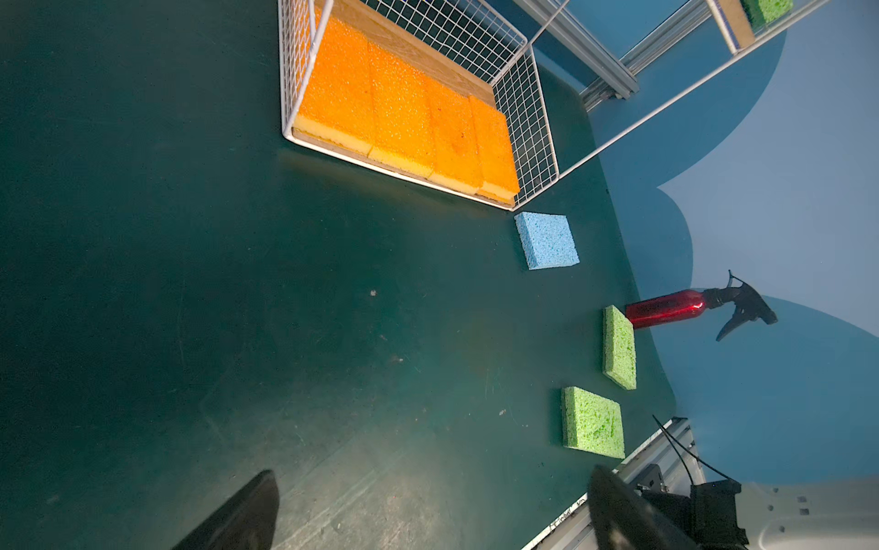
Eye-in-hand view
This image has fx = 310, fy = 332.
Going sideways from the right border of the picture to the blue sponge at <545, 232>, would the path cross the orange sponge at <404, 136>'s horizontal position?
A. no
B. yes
A.
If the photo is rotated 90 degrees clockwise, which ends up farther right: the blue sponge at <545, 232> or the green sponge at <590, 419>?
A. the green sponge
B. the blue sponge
B.
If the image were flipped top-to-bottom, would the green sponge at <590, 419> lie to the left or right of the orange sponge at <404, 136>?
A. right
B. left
A.
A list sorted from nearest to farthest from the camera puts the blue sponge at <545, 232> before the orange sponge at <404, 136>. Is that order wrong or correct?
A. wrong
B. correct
A.
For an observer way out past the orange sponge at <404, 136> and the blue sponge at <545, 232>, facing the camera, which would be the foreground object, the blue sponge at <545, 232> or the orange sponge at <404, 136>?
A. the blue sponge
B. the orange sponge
A.
